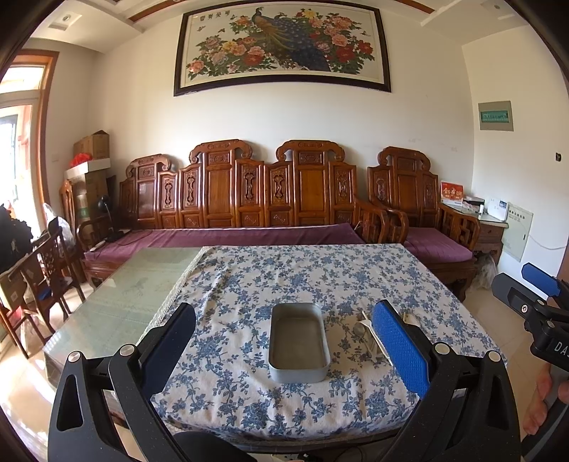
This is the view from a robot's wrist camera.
camera-to-point (309, 155) distance = 5.1 ft
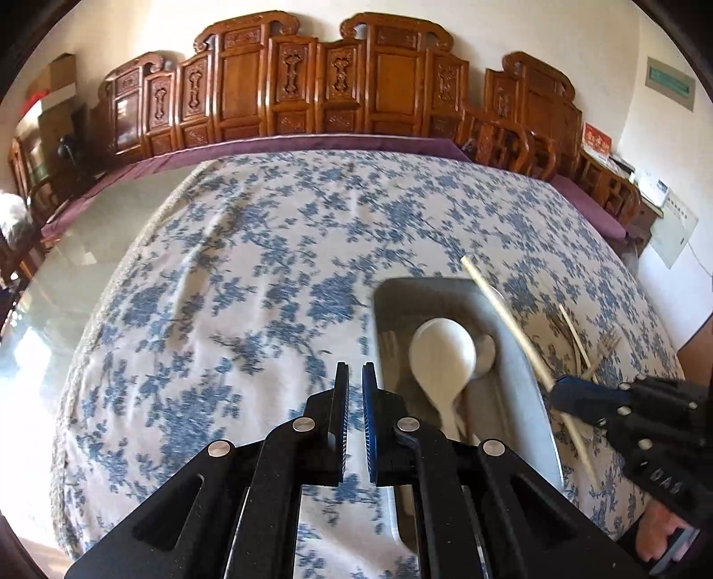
camera-to-point (317, 475) distance = 0.2 ft
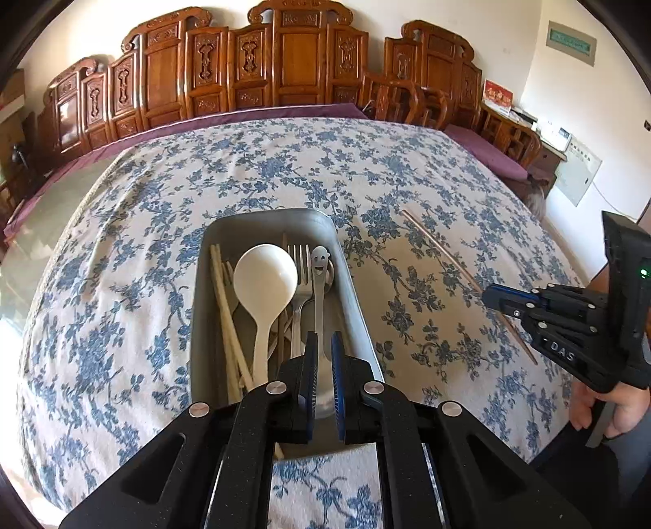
camera-to-point (149, 216) distance = 1.0 ft
